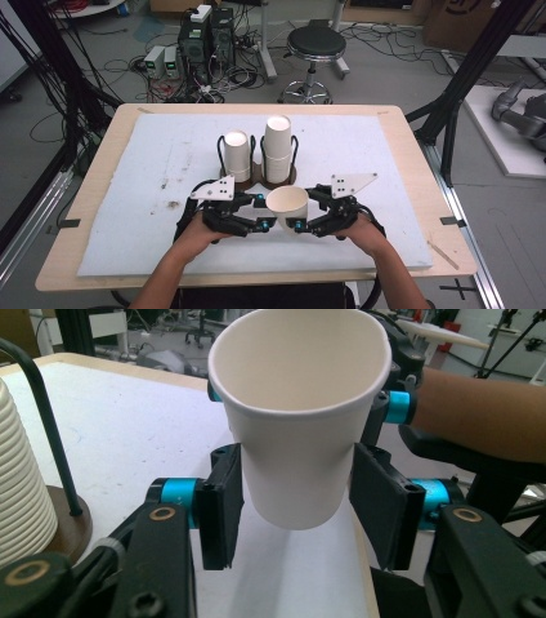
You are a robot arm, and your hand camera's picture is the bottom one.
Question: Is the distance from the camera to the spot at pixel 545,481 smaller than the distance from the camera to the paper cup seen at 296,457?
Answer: Nope

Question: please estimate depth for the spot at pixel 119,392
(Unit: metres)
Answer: 0.428m

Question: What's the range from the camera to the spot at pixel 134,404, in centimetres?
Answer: 40.0cm

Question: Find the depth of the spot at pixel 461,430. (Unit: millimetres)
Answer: 296mm

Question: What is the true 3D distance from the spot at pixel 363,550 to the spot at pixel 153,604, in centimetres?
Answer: 22.9cm

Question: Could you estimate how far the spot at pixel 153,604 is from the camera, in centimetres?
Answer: 4.6cm

